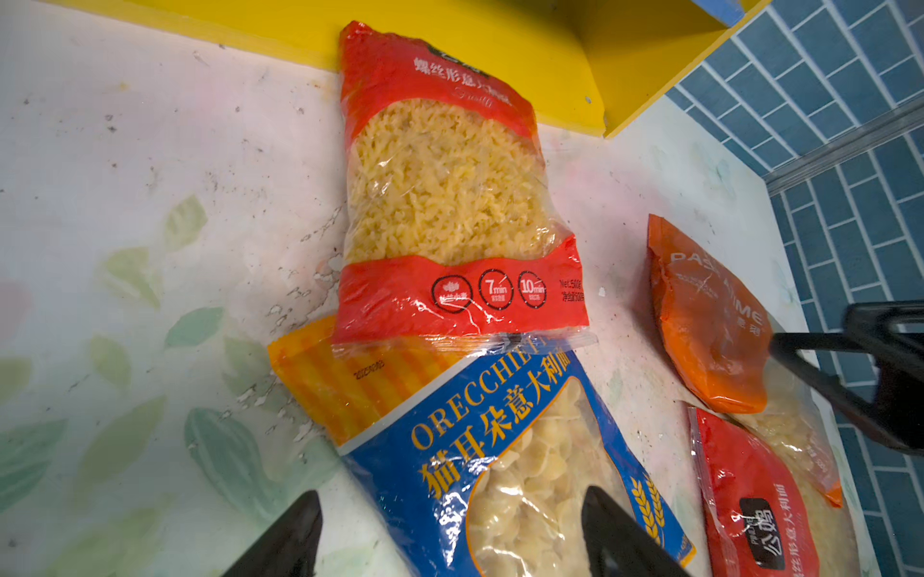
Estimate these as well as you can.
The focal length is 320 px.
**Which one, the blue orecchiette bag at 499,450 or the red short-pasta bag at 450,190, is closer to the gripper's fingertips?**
blue orecchiette bag

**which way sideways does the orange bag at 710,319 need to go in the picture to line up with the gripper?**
left

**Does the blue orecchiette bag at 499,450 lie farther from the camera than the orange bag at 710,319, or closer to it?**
closer

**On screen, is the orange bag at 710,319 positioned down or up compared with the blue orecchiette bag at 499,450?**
up

